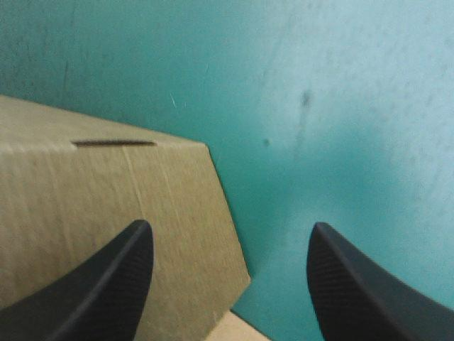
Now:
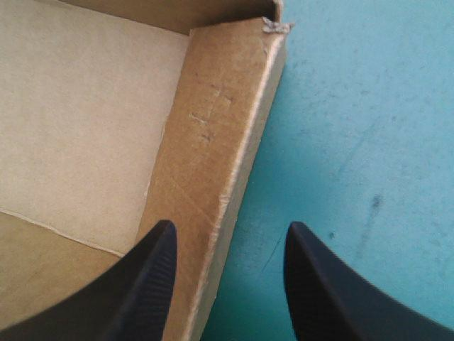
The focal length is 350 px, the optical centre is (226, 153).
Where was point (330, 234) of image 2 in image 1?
[266, 141]
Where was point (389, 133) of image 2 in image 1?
[308, 21]
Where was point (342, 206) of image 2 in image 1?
[273, 110]
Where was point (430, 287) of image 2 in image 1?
[379, 179]
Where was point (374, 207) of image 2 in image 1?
[305, 104]
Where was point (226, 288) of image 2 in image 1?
hidden
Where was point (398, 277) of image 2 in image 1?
[341, 174]
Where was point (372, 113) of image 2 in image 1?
[287, 5]
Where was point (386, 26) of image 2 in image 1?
out of view
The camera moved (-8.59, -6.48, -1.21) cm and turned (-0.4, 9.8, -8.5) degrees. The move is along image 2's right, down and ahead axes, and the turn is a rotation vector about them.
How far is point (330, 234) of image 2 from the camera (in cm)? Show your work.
Match in image 1: (266, 141)
Lens distortion: small
With the camera's turn undone = (266, 141) rotated by (0.4, -9.8, 8.5) degrees = (208, 140)
Parallax in x = 208 - 330 = -122 px
Pixels from centre = 208 - 226 = -18 px
Depth = (focal length * move right - pixels from centre * move ahead) / parallax = (350 * (-8.59) - (-18) * (-1.21)) / (-122) = (-3006.5 - 21.78) / (-122) = -3028.28 / (-122) = 24.8 cm
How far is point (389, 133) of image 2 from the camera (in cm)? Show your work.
Match in image 1: (308, 21)
Lens distortion: small
With the camera's turn undone = (308, 21) rotated by (0.4, -9.8, 8.5) degrees = (265, 31)
Parallax in x = 265 - 389 = -124 px
Pixels from centre = 265 - 226 = 39 px
Depth = (focal length * move right - pixels from centre * move ahead) / parallax = (350 * (-8.59) - 39 * (-1.21)) / (-124) = (-3006.5 - (-47.19)) / (-124) = -2959.31 / (-124) = 23.9 cm
